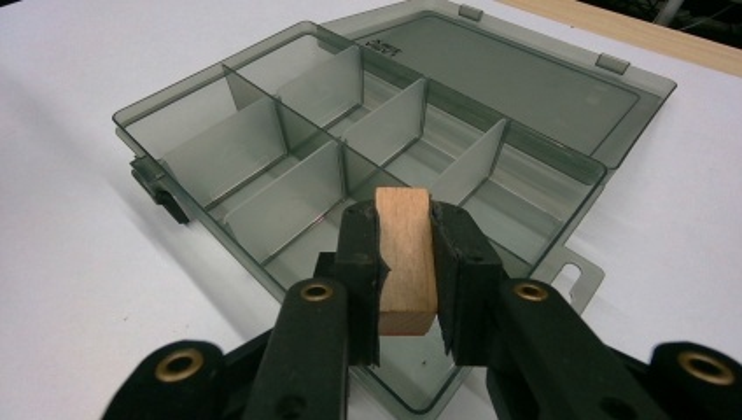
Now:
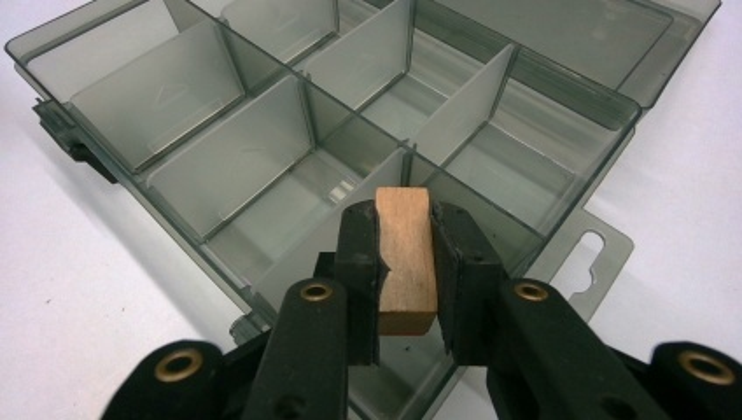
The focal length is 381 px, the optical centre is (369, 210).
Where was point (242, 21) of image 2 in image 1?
[291, 98]
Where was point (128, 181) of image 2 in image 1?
[208, 218]
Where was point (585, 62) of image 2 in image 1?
[568, 130]
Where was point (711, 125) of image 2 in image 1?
[675, 182]
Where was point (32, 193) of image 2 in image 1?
[112, 230]
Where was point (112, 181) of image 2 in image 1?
[183, 221]
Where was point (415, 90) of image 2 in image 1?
[428, 151]
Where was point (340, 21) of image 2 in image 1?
[364, 95]
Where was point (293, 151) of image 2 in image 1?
[328, 199]
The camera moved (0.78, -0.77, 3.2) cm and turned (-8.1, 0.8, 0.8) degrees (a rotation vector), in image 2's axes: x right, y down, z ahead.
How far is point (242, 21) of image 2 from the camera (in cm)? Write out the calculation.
In image 1: (291, 98)
Lens distortion: small
Corrected for the turn = (291, 98) rotated by (8.1, -0.8, -0.8) degrees = (279, 37)
Disparity in x = 279 - 242 = 37 px
Pixels from centre = 279 - 369 = -90 px
Depth = (focal length * move right - pixels from centre * move ahead) / disparity = (381 * 0.78 - (-90) * 3.2) / 37 = (297.18 - (-288)) / 37 = 585.18 / 37 = 15.8 cm
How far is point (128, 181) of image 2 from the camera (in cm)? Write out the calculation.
In image 1: (208, 218)
Lens distortion: small
Corrected for the turn = (208, 218) rotated by (8.1, -0.8, -0.8) degrees = (200, 166)
Disparity in x = 200 - 128 = 72 px
Pixels from centre = 200 - 369 = -169 px
Depth = (focal length * move right - pixels from centre * move ahead) / disparity = (381 * 0.78 - (-169) * 3.2) / 72 = (297.18 - (-540.8)) / 72 = 837.98 / 72 = 11.6 cm
